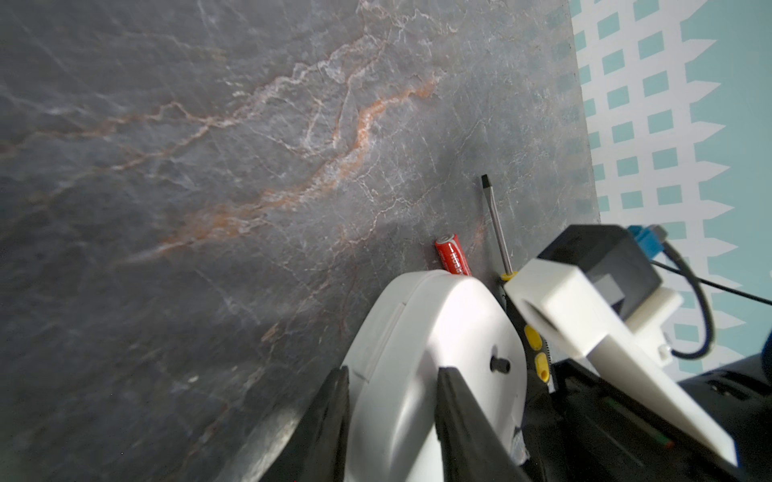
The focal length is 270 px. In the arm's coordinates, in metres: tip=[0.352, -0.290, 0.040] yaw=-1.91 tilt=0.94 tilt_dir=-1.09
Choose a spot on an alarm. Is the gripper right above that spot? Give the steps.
Alarm: pixel (434, 333)
Spot straight below the gripper: (389, 386)
Gap right in the image: about 0.014 m
Gap up in the image: about 0.017 m
Image right, in the arm's axes = (cos(yaw), sin(yaw)) = (cos(-1.91), sin(-1.91)) = (-0.333, -0.943)
Image up, in the arm's axes = (-sin(yaw), cos(yaw)) = (0.943, -0.333)
Move = gap right * image right + gap up * image up = 0.014 * (-0.333, -0.943) + 0.017 * (0.943, -0.333) = (0.011, -0.019) m
Target = tip + move = (0.352, -0.290) + (0.011, -0.019) = (0.363, -0.309) m
Distance to move = sqrt(0.011^2 + (-0.019)^2) = 0.022 m
Lined up (within 0.02 m)? 0.022 >= 0.02, so no
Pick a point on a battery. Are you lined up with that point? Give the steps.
Battery: pixel (451, 259)
Spot straight below the gripper: (389, 386)
Gap right in the image: about 0.064 m
Gap up in the image: about 0.046 m
Image right, in the arm's axes = (cos(yaw), sin(yaw)) = (cos(-1.91), sin(-1.91)) = (-0.333, -0.943)
Image up, in the arm's axes = (-sin(yaw), cos(yaw)) = (0.943, -0.333)
Move = gap right * image right + gap up * image up = 0.064 * (-0.333, -0.943) + 0.046 * (0.943, -0.333) = (0.022, -0.076) m
Target = tip + move = (0.352, -0.290) + (0.022, -0.076) = (0.374, -0.366) m
Distance to move = sqrt(0.022^2 + (-0.076)^2) = 0.079 m
Lined up (within 0.02 m)? 0.079 >= 0.02, so no
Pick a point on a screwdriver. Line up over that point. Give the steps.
Screwdriver: pixel (497, 225)
Spot straight below the gripper: (389, 386)
Gap right in the image: about 0.126 m
Gap up in the image: about 0.072 m
Image right, in the arm's axes = (cos(yaw), sin(yaw)) = (cos(-1.91), sin(-1.91)) = (-0.333, -0.943)
Image up, in the arm's axes = (-sin(yaw), cos(yaw)) = (0.943, -0.333)
Move = gap right * image right + gap up * image up = 0.126 * (-0.333, -0.943) + 0.072 * (0.943, -0.333) = (0.026, -0.143) m
Target = tip + move = (0.352, -0.290) + (0.026, -0.143) = (0.378, -0.433) m
Distance to move = sqrt(0.026^2 + (-0.143)^2) = 0.145 m
Lined up already (within 0.02 m)? 0.145 >= 0.02, so no
